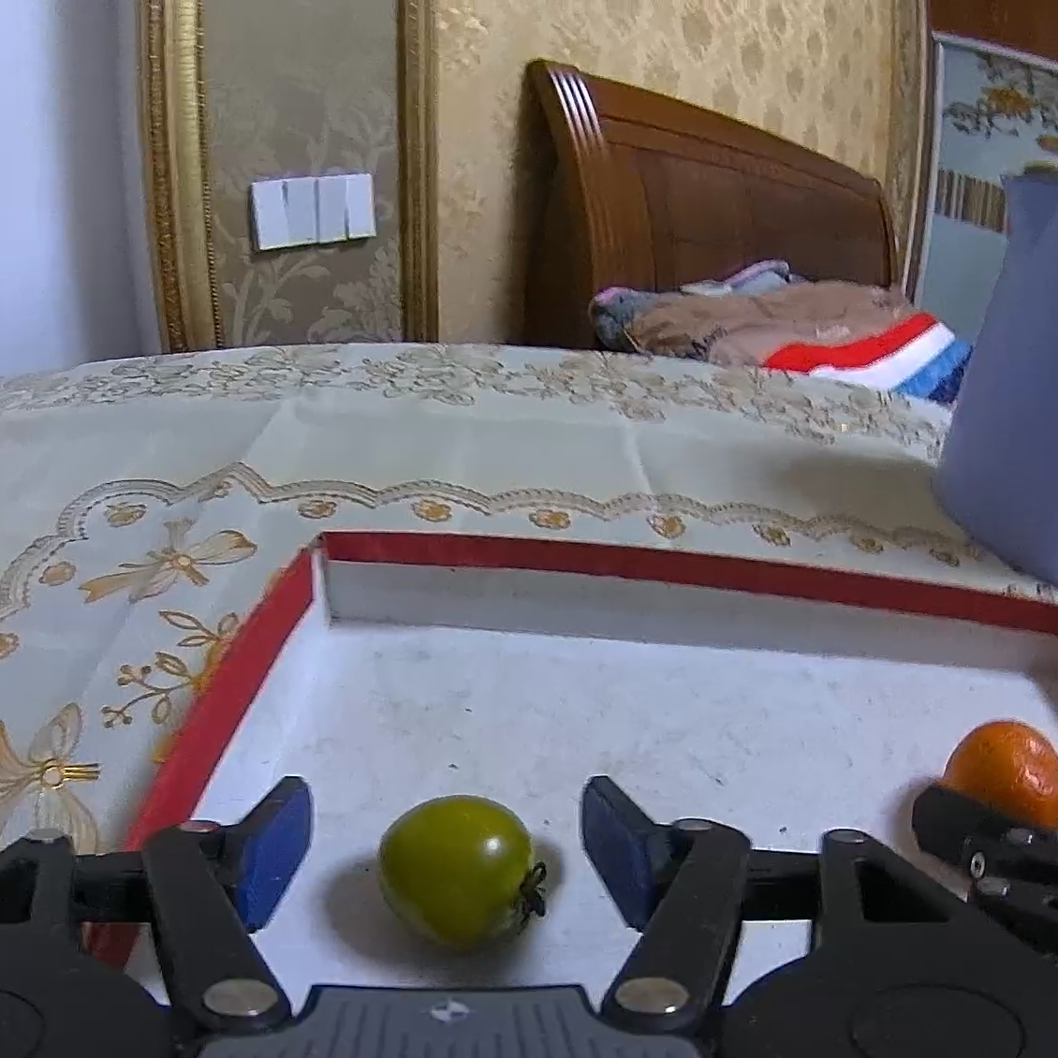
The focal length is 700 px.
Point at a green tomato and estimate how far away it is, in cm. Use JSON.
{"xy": [457, 872], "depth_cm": 13.9}
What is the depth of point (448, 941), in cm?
14.1
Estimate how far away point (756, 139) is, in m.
1.22
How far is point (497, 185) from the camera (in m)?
0.96
